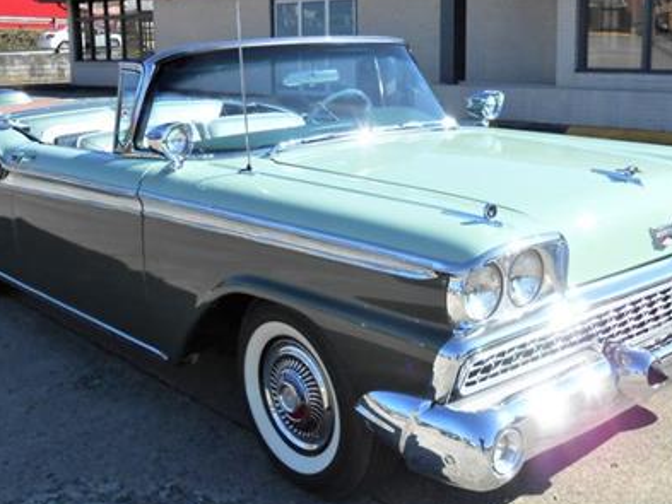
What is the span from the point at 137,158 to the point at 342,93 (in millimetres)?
970

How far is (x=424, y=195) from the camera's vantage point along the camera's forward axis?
292 centimetres

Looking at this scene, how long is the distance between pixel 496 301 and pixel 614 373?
1.63ft

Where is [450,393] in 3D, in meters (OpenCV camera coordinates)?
(0.32, 0.39, 2.50)

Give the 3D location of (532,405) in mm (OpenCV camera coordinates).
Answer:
(552, 431, 2524)

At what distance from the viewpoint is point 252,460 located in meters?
3.39

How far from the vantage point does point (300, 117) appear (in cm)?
389

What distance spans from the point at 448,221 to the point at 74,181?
205 cm

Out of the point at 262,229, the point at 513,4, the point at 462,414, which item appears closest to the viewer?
the point at 462,414

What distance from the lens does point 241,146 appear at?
145 inches

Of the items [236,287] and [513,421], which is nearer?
[513,421]

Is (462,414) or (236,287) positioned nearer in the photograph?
(462,414)

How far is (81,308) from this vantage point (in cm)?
413

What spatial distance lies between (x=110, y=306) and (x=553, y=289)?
2.02 metres

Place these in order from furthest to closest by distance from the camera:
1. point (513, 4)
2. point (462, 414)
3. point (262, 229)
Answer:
1. point (513, 4)
2. point (262, 229)
3. point (462, 414)

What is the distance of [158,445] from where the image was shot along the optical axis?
3534mm

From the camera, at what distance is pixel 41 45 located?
4035 centimetres

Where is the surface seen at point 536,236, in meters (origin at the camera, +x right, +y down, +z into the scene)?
(0.58, -0.04, 2.59)

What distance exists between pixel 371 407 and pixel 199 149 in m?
1.50

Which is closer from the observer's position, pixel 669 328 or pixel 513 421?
pixel 513 421

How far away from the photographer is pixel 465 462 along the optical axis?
243cm

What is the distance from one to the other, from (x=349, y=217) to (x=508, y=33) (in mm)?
13183

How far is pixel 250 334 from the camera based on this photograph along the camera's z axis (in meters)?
3.22
